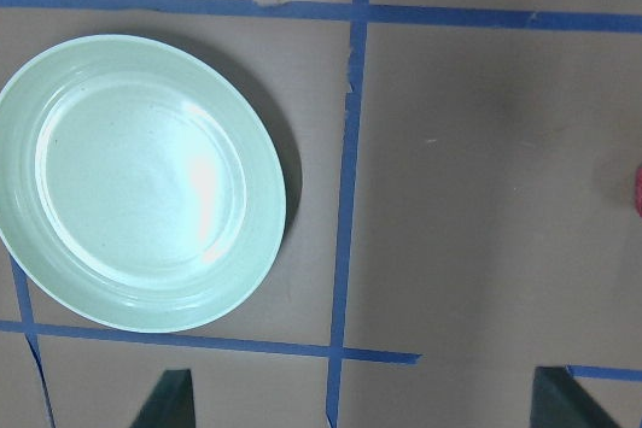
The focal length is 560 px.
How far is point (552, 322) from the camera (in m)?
0.40
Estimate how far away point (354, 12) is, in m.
0.33
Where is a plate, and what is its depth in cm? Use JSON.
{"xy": [133, 181], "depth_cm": 37.8}
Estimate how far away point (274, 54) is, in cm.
34.4
